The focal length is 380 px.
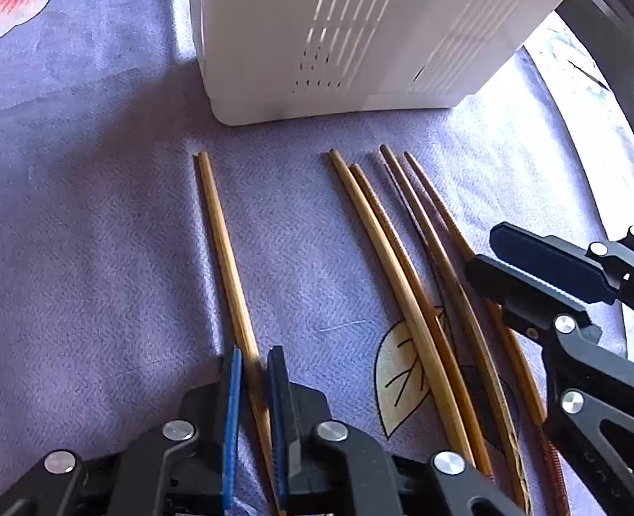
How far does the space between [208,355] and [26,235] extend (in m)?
0.087

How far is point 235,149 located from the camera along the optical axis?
14.5 centimetres

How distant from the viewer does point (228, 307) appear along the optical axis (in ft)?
0.422

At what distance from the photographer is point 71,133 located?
5.09 inches

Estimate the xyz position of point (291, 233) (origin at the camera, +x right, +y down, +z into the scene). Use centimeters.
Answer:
(-0.9, -0.9, 14.1)

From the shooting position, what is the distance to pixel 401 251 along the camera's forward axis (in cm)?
14.9

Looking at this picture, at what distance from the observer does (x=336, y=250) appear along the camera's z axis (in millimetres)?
144

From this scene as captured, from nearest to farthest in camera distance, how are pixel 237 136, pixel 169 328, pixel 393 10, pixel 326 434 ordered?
pixel 326 434
pixel 393 10
pixel 169 328
pixel 237 136

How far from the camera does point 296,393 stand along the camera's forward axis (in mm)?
96

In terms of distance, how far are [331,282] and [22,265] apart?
0.120 m

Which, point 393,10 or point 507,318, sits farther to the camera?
point 507,318

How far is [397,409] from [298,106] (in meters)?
0.125

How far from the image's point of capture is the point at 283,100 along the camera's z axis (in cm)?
13.7

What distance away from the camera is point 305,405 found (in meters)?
0.091

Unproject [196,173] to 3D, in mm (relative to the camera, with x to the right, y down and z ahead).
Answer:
(-46, -33, 138)

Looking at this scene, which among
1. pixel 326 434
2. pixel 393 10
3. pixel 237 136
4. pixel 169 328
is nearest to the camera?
pixel 326 434

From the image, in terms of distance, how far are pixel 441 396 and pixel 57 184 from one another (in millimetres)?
175

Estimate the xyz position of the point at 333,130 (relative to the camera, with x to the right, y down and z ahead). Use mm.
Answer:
(8, -55, 158)

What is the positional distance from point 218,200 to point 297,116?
50mm

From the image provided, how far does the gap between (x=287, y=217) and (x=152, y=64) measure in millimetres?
98

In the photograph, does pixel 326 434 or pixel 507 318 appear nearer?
pixel 326 434

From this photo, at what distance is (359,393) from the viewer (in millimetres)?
133
